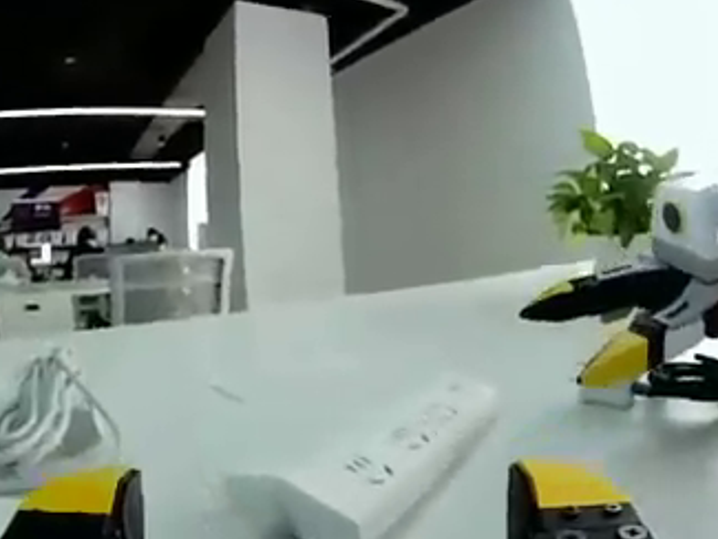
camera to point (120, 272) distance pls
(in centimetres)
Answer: around 136.8 cm
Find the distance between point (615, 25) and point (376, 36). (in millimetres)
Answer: around 1912 mm
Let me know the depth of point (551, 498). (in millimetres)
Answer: around 84 mm
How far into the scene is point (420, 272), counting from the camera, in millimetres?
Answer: around 3319 mm
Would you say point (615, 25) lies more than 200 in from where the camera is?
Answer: no
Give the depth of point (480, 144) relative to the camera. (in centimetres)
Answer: around 284.6 cm
